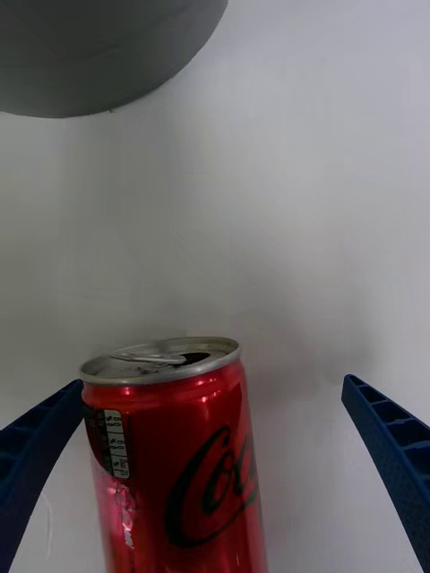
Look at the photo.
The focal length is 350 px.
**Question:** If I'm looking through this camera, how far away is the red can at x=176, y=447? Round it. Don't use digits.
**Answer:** Four inches.

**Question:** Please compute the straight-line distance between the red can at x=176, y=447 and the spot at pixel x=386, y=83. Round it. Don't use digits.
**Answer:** Six inches.

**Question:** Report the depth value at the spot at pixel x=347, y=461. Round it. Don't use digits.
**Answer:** Six inches.

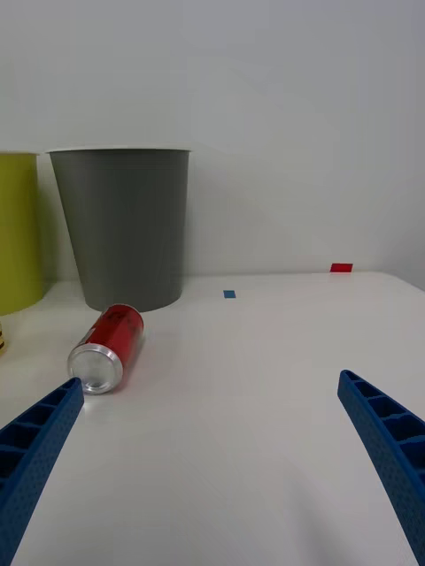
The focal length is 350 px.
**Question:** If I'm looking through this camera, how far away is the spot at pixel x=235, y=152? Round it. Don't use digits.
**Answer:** Twenty-four inches.

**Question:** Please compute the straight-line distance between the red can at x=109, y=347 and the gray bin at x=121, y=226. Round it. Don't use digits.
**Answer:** Eight inches.

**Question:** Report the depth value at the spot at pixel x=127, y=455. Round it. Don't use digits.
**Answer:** Ten inches.

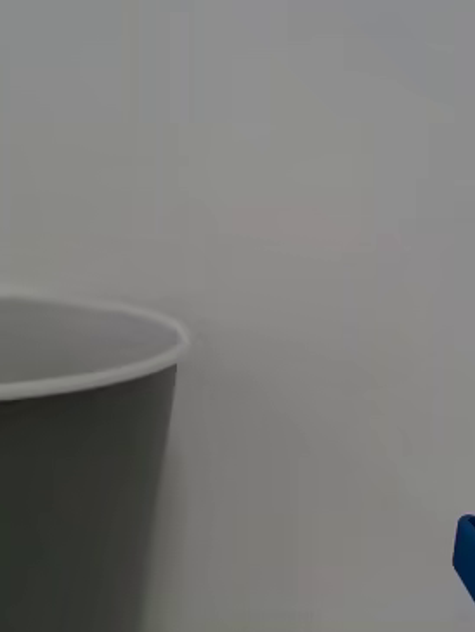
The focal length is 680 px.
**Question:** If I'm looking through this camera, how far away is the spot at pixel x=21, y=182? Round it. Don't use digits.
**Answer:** Fifteen inches.

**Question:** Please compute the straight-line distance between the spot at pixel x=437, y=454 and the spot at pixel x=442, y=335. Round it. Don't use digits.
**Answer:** Three inches.

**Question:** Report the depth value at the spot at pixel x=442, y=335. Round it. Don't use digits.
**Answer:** Sixteen inches.

